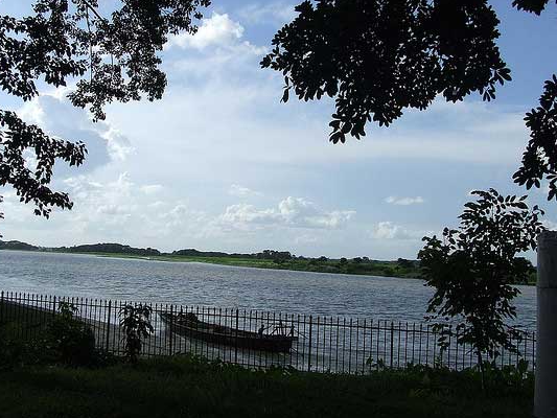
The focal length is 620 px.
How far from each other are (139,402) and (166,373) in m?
3.39

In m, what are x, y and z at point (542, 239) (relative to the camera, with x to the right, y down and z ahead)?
(1.09, 0.13, 2.55)

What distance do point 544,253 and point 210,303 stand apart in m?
61.8

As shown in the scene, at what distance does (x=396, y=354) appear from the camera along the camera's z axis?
1049 inches

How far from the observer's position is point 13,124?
36.4 ft

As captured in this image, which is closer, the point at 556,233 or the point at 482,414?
the point at 556,233

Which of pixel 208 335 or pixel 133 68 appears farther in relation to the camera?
pixel 208 335

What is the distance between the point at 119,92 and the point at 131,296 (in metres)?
57.8

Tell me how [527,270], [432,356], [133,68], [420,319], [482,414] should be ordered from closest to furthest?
[482,414] → [527,270] → [133,68] → [432,356] → [420,319]

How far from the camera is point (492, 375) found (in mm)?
12597

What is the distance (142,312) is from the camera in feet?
43.8

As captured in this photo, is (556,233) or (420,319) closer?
(556,233)

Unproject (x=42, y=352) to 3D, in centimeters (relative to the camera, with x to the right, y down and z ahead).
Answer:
(-487, 296, 1274)

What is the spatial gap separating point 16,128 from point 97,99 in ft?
10.4

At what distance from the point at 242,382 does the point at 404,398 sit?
279 centimetres

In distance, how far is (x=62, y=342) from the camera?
520 inches

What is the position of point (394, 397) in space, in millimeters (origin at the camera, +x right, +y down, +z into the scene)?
(1942, 3158, 10421)

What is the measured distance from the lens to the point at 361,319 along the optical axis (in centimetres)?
5001

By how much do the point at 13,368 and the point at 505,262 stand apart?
30.5ft

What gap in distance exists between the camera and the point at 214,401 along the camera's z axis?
363 inches

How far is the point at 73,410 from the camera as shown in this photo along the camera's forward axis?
8.23 meters

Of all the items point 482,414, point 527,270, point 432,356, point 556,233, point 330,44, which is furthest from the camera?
point 432,356

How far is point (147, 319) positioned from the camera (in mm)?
14496
